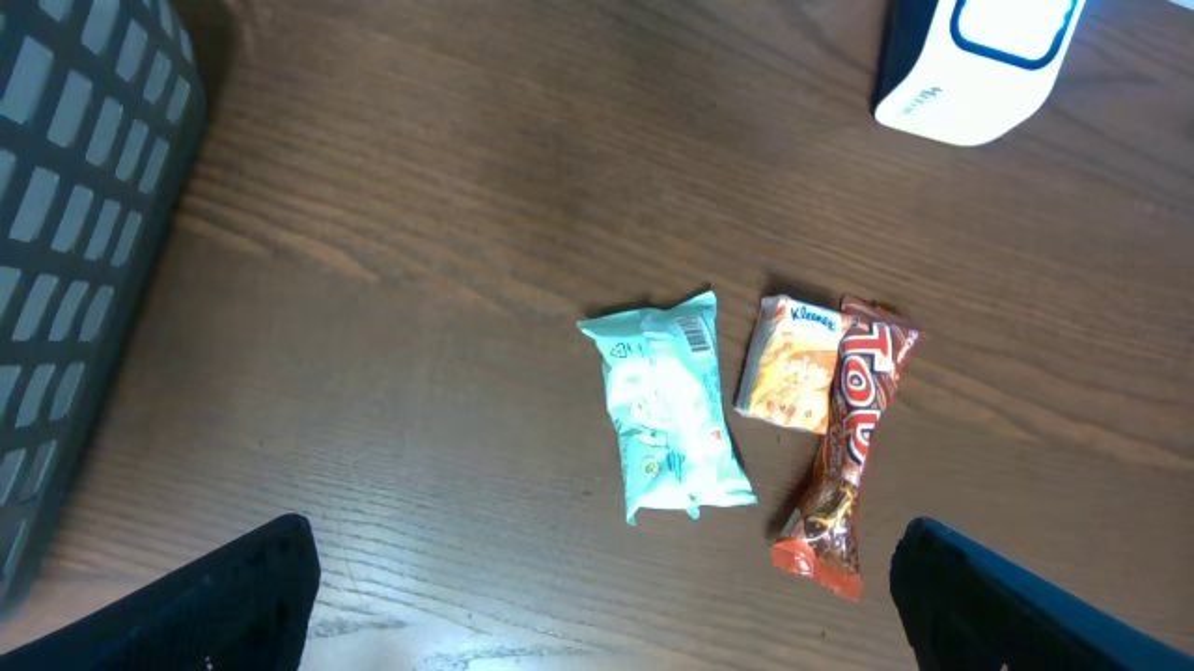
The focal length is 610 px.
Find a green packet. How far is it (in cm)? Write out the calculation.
Position in the image: (657, 343)
Edge pixels: (646, 309), (695, 516)
Size in the image = sqrt((695 - 646)**2 + (516 - 309)**2) = 213 px
True size ~ 12.0 cm
Depth = focal length * true size / size in the image = 610 * 12.0 / 213 = 34.4 cm
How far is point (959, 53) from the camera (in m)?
0.341
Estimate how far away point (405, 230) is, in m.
0.347
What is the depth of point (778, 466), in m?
0.379
